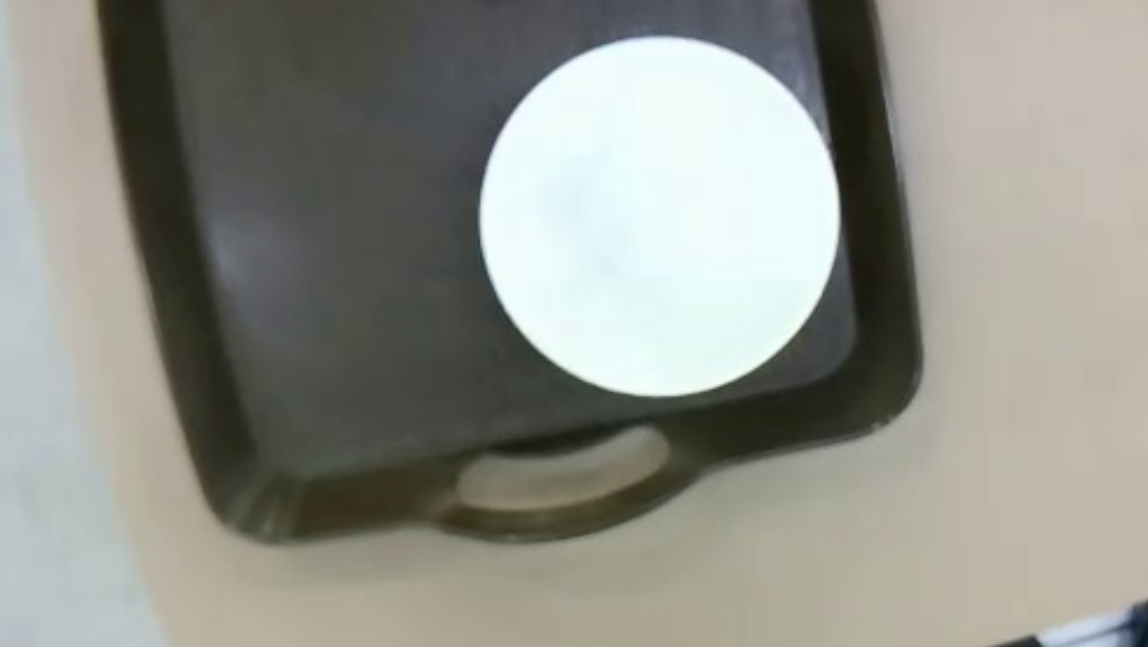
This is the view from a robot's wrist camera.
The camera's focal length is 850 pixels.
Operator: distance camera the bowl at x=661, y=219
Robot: 261 mm
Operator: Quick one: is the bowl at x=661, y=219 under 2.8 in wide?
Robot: No
